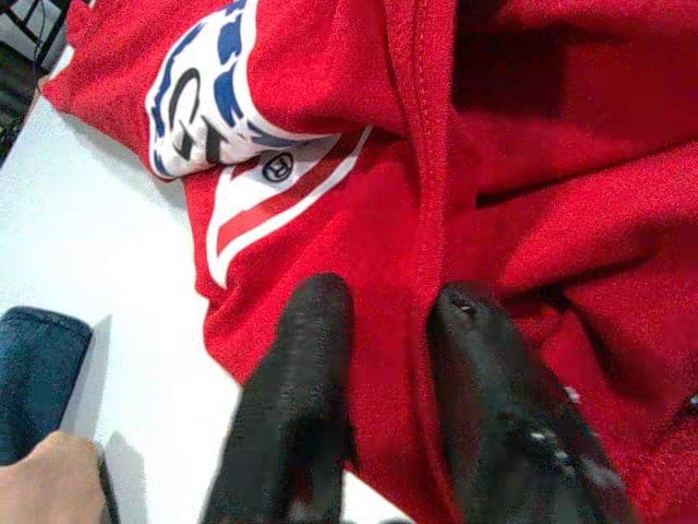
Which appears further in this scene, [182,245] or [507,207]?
[182,245]

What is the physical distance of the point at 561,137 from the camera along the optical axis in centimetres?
10.4

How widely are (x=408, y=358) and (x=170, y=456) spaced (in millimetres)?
122

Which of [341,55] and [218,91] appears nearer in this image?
[341,55]

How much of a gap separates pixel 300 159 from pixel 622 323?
0.360 ft

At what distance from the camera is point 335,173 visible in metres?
0.143

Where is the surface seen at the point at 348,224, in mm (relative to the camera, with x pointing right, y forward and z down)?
(-1, 124, -11)

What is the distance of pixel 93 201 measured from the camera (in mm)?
308

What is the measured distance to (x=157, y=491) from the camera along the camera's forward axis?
0.550 ft

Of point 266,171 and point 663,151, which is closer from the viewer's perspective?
point 663,151

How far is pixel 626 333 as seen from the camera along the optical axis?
3.56 inches

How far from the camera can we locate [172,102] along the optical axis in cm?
18.0

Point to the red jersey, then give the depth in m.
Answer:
(513, 164), 0.108 m

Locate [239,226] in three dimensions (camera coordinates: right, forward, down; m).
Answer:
(-0.040, 0.156, -0.013)

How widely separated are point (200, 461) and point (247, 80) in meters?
0.133

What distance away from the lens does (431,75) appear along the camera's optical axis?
0.277 ft

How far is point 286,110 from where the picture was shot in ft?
0.405

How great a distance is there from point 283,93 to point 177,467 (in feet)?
0.459
